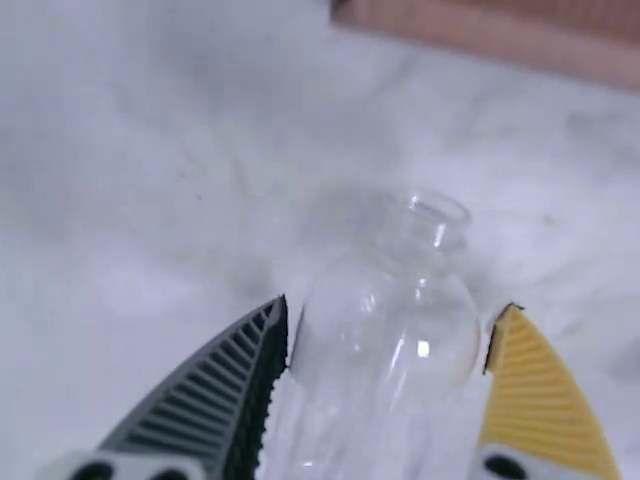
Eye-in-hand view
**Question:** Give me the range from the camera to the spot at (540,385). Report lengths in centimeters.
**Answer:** 9.9 centimeters

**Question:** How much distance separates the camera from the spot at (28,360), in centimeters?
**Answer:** 14.6 centimeters

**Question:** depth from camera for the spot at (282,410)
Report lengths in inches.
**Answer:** 5.7 inches

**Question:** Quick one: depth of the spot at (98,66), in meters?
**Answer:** 0.110 meters

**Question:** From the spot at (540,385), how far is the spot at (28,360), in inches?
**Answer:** 5.9 inches

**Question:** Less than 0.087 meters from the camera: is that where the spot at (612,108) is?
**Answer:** No

